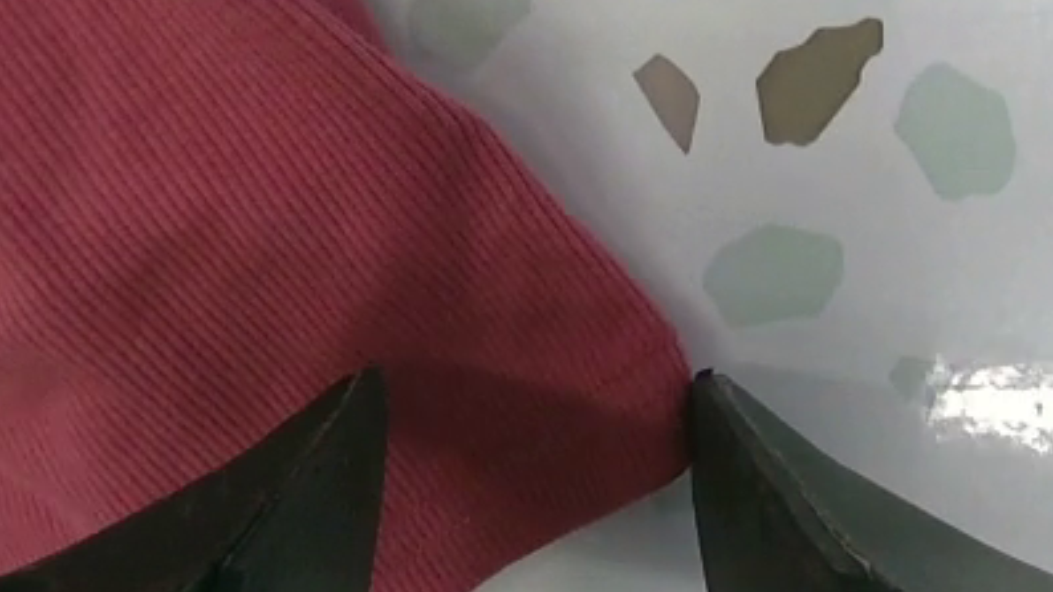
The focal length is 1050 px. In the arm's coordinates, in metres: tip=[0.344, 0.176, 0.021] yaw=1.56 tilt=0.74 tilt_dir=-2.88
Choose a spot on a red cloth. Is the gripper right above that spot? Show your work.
Red cloth: at (64, 176)
Where the gripper would land: (539, 393)
Error right in the picture ≈ -0.061 m
Error up in the picture ≈ 0.032 m
Picture right, in the arm's axes = (cos(yaw), sin(yaw)) = (cos(1.56), sin(1.56)) = (0.011, 1.000)
Picture up, in the arm's axes = (-sin(yaw), cos(yaw)) = (-1.000, 0.011)
Move = error right × picture right + error up × picture up = -0.061 × (0.011, 1.000) + 0.032 × (-1.000, 0.011) = (-0.033, -0.061) m
Goal = tip + move = (0.344, 0.176) + (-0.033, -0.061) = (0.311, 0.115) m
Length of the move = √((-0.033)² + (-0.061)²) = 0.069 m
Lined up (within 0.02 m)? 0.069 ≥ 0.02, so no
